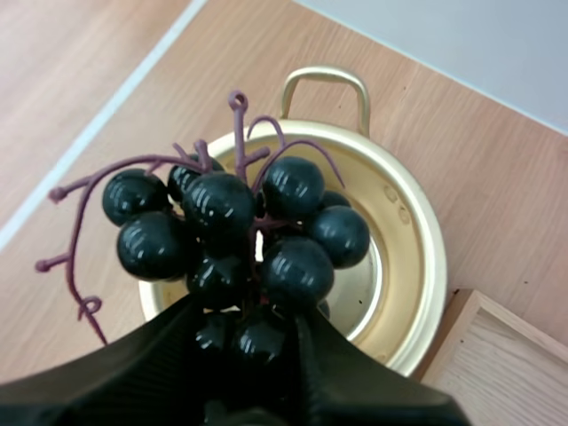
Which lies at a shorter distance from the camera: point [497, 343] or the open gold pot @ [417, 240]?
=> the open gold pot @ [417, 240]
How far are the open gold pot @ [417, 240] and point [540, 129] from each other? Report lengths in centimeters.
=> approx. 17.2 cm
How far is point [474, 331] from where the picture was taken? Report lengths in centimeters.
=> approx. 22.7 cm
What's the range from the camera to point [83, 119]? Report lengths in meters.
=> approx. 0.303 m
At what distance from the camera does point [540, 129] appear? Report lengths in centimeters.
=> approx. 26.5 cm
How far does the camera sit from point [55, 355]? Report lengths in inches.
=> approx. 10.1 in
